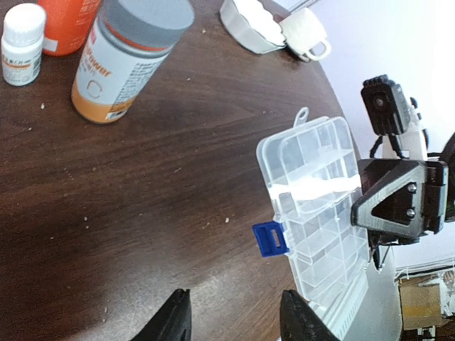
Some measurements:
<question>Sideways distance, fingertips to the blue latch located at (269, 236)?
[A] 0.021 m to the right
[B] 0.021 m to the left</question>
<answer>A</answer>
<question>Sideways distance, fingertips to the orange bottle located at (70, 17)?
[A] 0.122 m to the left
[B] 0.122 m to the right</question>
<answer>A</answer>
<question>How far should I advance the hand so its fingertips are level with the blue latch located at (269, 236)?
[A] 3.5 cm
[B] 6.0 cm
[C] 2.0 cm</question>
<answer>B</answer>
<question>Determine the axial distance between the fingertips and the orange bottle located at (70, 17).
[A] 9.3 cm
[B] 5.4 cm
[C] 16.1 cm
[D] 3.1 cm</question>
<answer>A</answer>
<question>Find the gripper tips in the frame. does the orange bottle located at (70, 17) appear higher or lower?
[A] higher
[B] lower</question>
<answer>A</answer>
